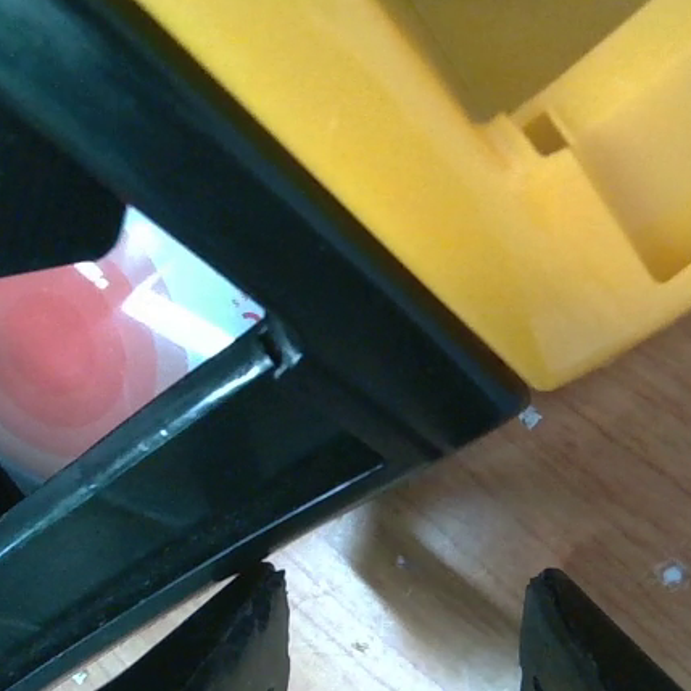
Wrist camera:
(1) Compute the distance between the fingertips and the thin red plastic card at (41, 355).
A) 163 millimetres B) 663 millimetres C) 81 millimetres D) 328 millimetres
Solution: C
